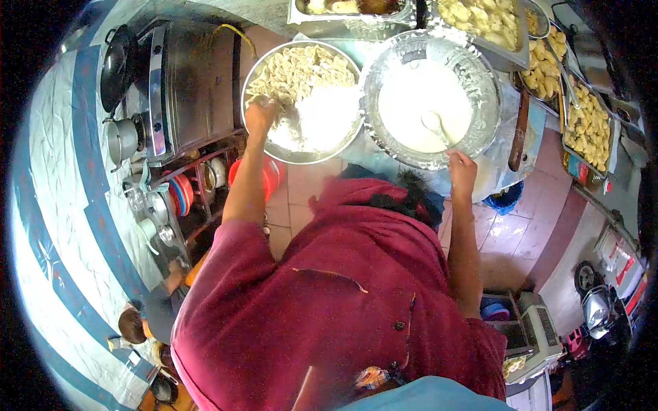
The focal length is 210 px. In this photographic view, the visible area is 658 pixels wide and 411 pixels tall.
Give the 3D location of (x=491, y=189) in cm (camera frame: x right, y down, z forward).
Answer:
(52.6, -9.0, 55.4)

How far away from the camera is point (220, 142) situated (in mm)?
1215

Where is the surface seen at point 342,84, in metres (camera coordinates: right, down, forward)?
(0.023, -0.368, 0.506)

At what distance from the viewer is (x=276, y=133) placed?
0.64m

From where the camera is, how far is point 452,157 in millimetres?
425

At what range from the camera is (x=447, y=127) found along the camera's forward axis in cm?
67.5

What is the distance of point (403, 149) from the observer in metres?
0.53

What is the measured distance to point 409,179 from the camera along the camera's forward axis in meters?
0.63

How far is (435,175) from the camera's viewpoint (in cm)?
62.1

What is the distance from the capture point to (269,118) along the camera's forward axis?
18.83 inches

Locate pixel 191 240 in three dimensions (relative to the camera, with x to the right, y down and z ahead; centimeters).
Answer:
(-89.3, 15.2, 109.4)

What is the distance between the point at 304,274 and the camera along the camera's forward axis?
224 mm
